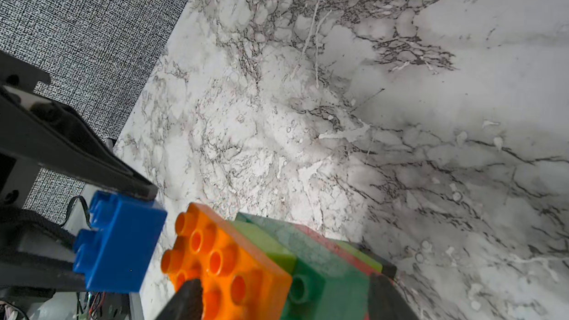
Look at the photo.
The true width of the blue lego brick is 29 mm.
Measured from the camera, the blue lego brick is 117 mm away.
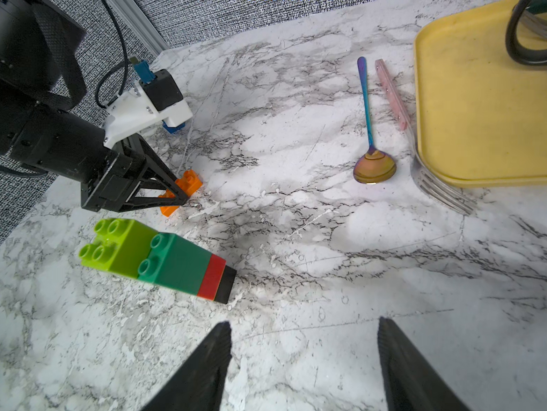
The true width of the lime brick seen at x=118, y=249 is 35 mm.
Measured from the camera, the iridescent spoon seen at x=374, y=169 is 220 mm away.
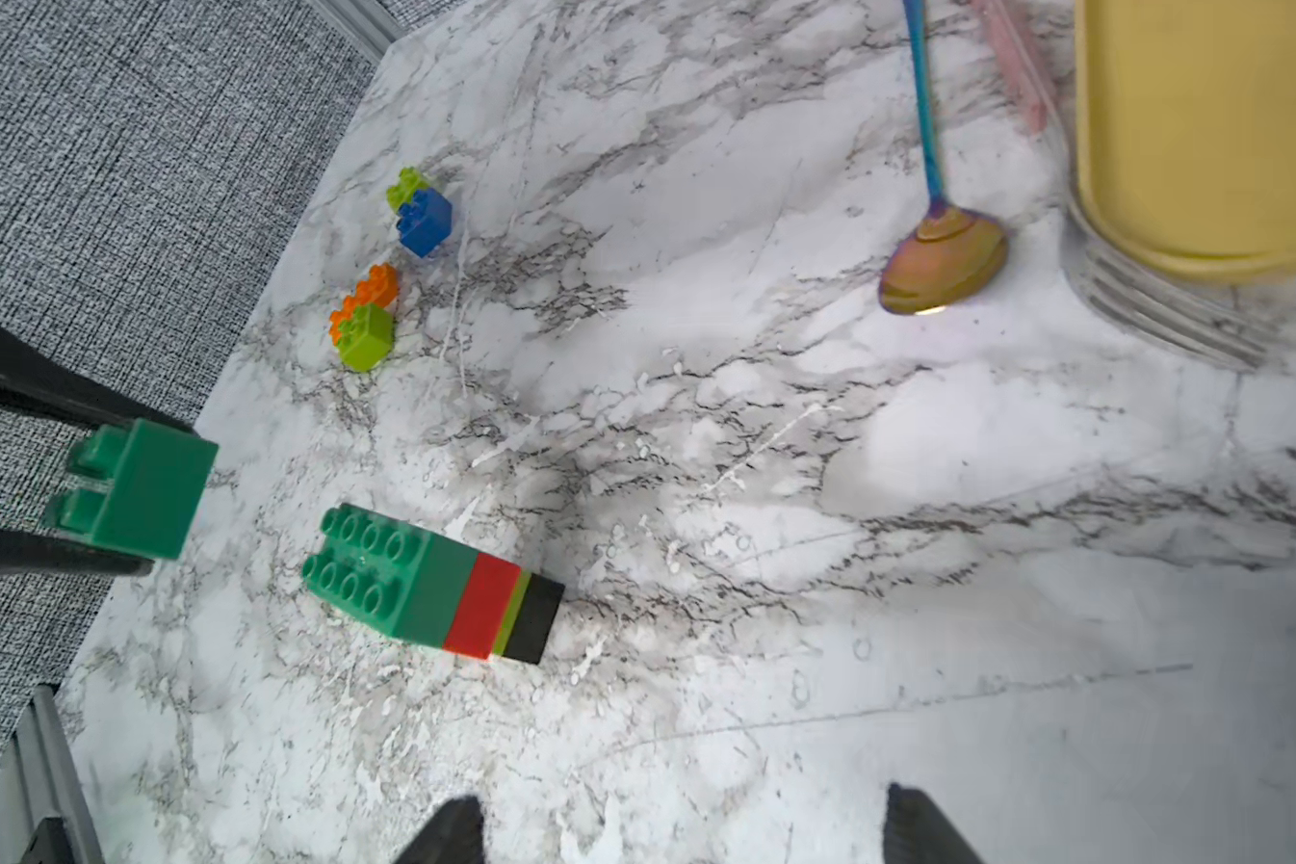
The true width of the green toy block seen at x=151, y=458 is 35 mm.
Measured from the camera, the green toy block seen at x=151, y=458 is 176 mm away.
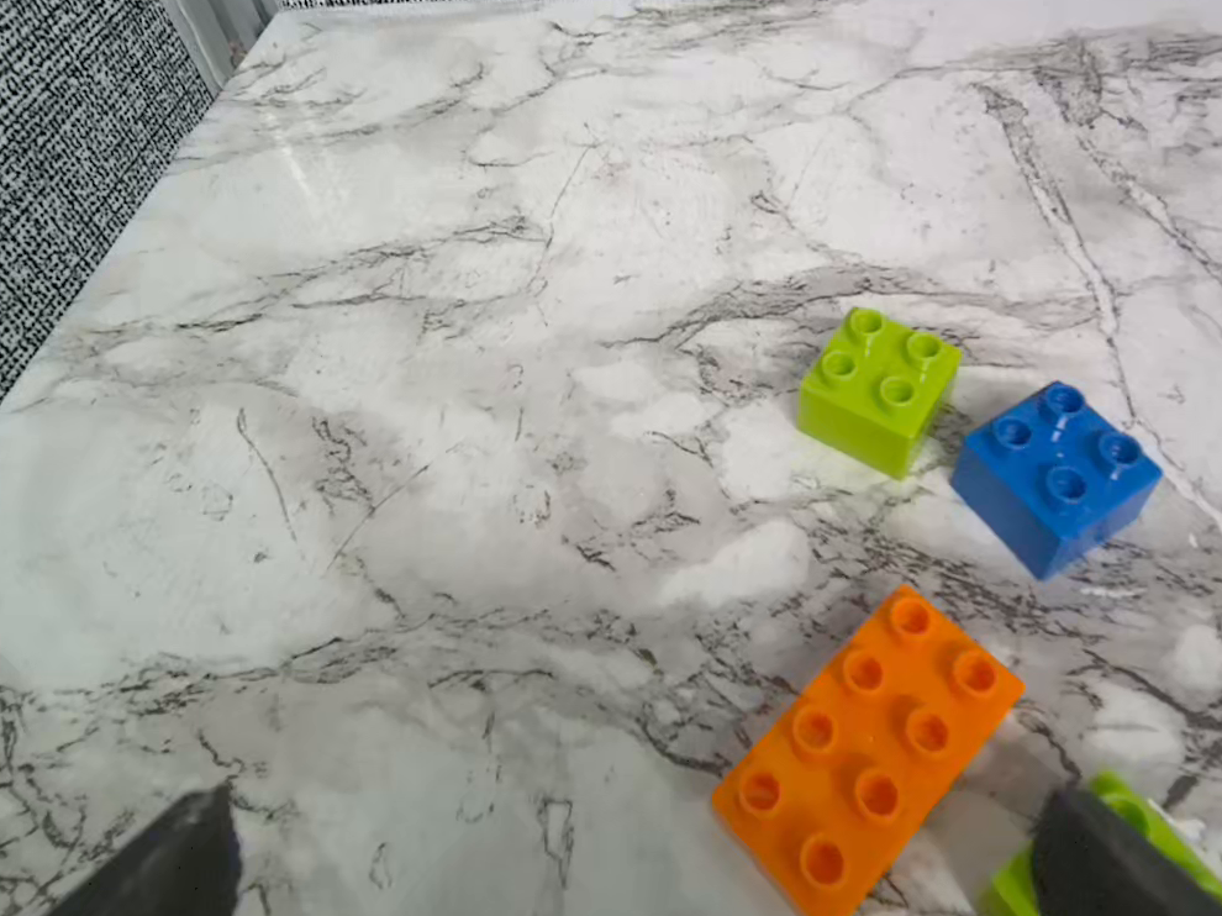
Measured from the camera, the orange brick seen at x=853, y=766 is 166 mm away.
